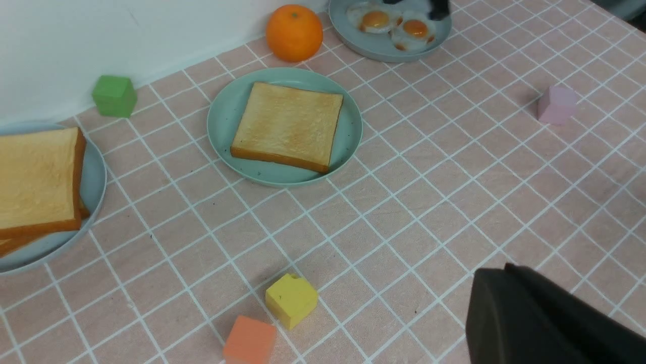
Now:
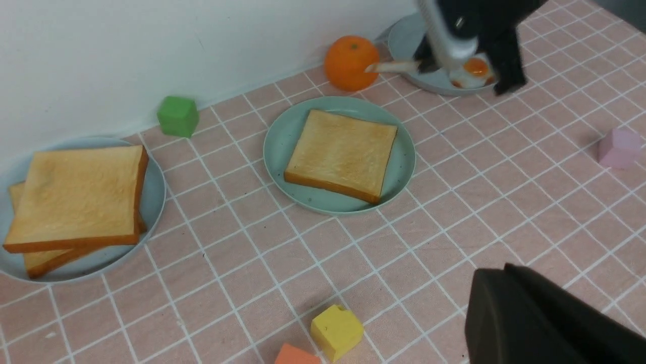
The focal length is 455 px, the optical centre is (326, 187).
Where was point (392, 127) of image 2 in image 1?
[338, 96]
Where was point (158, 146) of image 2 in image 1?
[96, 128]
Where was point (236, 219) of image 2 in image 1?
[184, 197]
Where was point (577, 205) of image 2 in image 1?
[519, 161]
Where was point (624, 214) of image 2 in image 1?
[563, 167]
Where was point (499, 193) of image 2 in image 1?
[445, 155]
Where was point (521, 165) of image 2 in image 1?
[464, 127]
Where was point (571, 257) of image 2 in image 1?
[514, 211]
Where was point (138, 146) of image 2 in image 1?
[73, 129]
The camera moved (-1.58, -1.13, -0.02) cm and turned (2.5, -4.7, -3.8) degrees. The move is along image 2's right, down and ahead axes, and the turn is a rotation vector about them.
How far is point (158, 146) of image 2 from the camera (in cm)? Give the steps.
Same point in image 1: (96, 128)
Lens distortion: small
With the camera's turn undone = (96, 128) rotated by (-2.5, 4.7, 3.8) degrees = (146, 137)
Shift in x = 146 - 158 = -12 px
Pixels from centre = 146 - 326 = -180 px
Depth = (focal length · move right - pixels from centre · move ahead) / shift = (455 · (-1.58) - (-180) · (-0.02)) / (-12) = (-718.9 - 3.6) / (-12) = -722.5 / (-12) = 60.2 cm
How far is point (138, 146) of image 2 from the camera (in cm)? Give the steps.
Same point in image 1: (73, 129)
Lens distortion: small
With the camera's turn undone = (73, 129) rotated by (-2.5, 4.7, 3.8) degrees = (124, 136)
Shift in x = 124 - 138 = -14 px
Pixels from centre = 124 - 326 = -202 px
Depth = (focal length · move right - pixels from centre · move ahead) / shift = (455 · (-1.58) - (-202) · (-0.02)) / (-14) = (-718.9 - 4.04) / (-14) = -722.94 / (-14) = 51.6 cm
